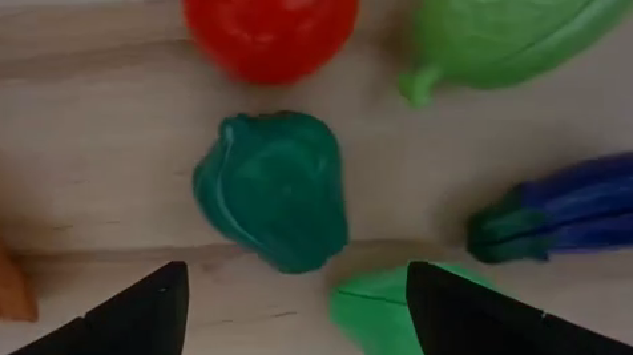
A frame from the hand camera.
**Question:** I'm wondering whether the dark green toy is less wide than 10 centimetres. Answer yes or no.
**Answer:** yes

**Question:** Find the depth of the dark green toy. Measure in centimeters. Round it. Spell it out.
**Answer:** thirteen centimetres

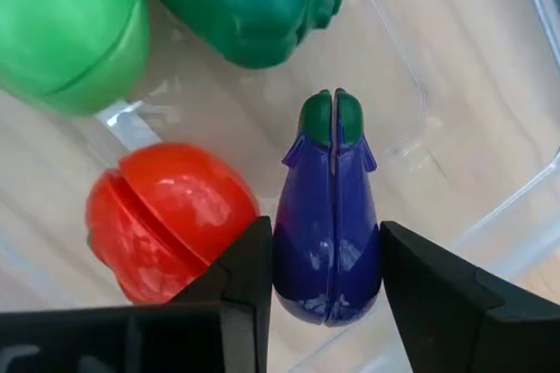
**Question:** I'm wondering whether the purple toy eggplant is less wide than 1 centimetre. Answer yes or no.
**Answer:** no

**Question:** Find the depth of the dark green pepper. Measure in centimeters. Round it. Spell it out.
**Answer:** ten centimetres

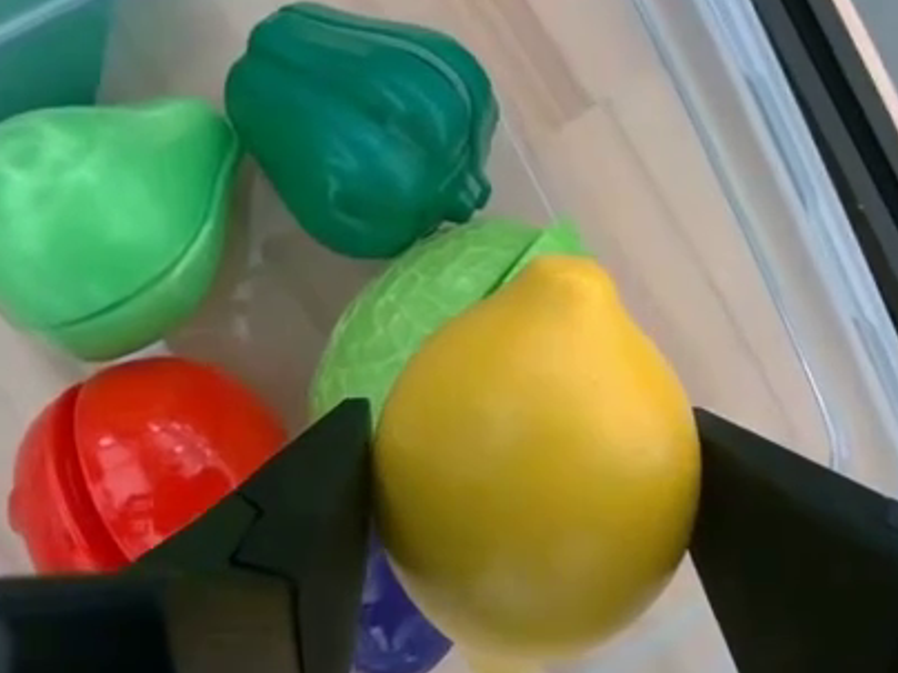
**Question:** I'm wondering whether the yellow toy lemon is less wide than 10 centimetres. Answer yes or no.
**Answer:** yes

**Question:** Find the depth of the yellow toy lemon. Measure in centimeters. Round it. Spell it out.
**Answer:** eight centimetres

